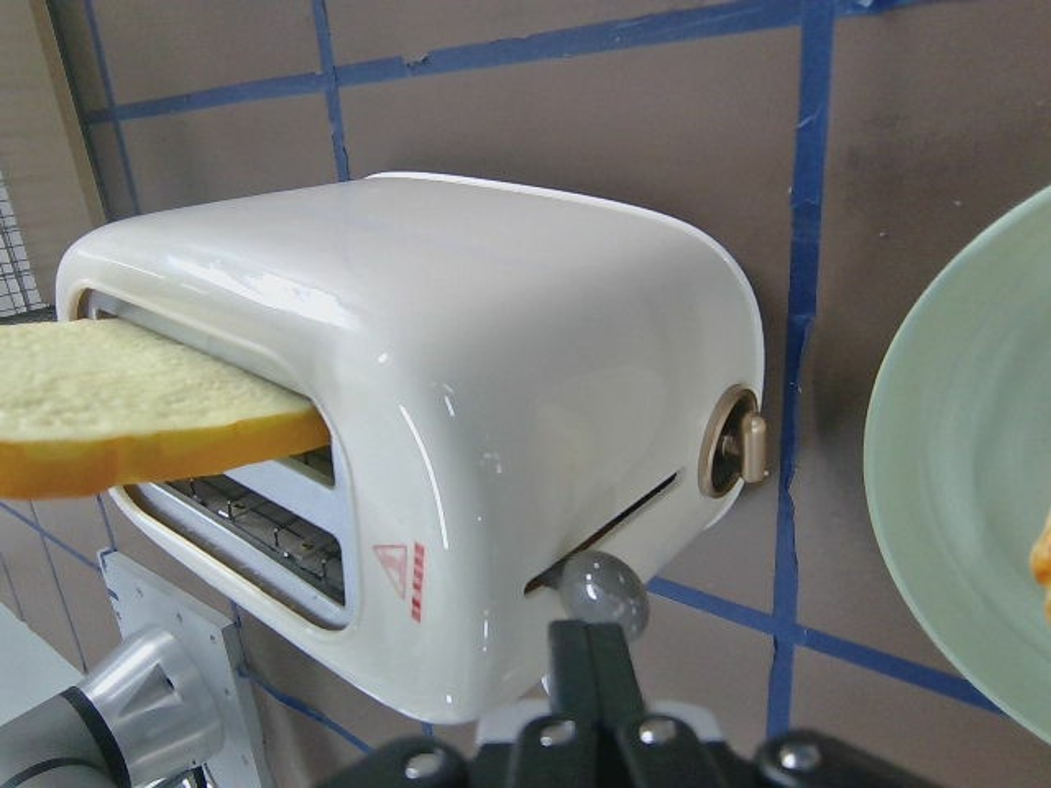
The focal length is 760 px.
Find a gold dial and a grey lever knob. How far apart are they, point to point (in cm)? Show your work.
Gold dial: pixel (734, 447), depth ≈ 25.9 cm
Grey lever knob: pixel (600, 593), depth ≈ 18.2 cm
Offset across the image ≈ 6.0 cm
Depth offset = 25.9 − 18.2 = 7.7 cm
Total distance = √(offset across the image² + depth offset²) = √(6.0² + 7.7²) = 9.8 cm
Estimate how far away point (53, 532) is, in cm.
93.8
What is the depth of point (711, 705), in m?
0.362
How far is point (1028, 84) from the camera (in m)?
0.213
